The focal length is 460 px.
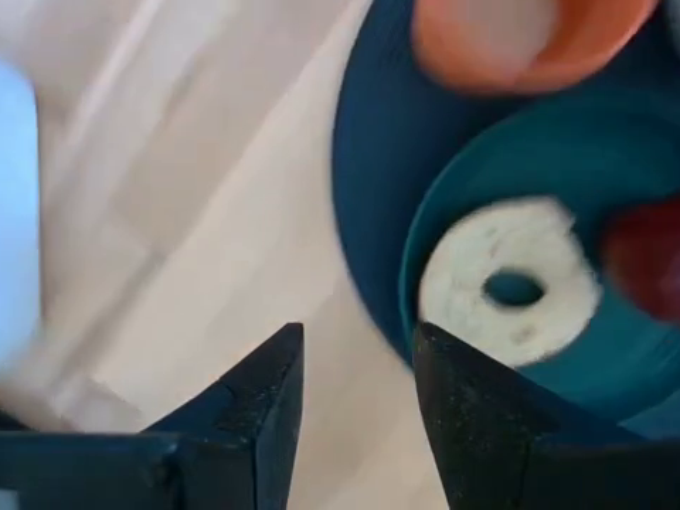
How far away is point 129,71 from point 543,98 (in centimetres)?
24.0

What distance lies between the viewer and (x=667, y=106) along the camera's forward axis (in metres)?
0.269

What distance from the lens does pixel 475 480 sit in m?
0.074

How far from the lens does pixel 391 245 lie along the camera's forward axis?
0.939ft

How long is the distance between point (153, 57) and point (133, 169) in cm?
6.6

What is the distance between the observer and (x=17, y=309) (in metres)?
0.266

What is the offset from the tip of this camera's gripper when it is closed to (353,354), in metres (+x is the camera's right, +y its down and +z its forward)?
(0.005, 0.047, 0.198)

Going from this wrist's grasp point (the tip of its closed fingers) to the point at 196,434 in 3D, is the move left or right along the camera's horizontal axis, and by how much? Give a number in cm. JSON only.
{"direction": "left", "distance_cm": 2.2}

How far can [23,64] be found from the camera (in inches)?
10.17

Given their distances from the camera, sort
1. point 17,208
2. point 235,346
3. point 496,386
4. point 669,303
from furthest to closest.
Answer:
point 235,346
point 17,208
point 669,303
point 496,386

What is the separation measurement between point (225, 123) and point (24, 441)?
0.258 meters

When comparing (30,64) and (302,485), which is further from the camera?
(302,485)

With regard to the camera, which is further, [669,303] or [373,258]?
[373,258]

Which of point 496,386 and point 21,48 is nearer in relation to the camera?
point 496,386

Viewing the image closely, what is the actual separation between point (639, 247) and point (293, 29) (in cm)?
21.8

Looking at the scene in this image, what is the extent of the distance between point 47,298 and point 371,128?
0.776 feet

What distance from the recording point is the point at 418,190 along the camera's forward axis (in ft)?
0.916

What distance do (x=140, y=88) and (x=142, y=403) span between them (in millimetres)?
208

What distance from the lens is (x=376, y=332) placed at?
304 mm

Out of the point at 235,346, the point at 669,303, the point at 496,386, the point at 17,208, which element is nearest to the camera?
the point at 496,386

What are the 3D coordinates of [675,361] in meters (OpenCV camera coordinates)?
(0.208, 0.067, 0.294)

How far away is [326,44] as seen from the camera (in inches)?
10.37

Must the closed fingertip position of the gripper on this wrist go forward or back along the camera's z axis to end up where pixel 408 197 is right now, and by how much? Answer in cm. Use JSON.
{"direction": "forward", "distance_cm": 17.0}

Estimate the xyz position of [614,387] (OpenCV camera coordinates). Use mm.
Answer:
(176, 85, 302)

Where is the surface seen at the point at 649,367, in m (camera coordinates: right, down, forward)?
(0.196, 0.072, 0.299)

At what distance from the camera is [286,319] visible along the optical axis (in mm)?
300

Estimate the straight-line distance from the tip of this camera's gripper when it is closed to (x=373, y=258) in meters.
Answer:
0.180
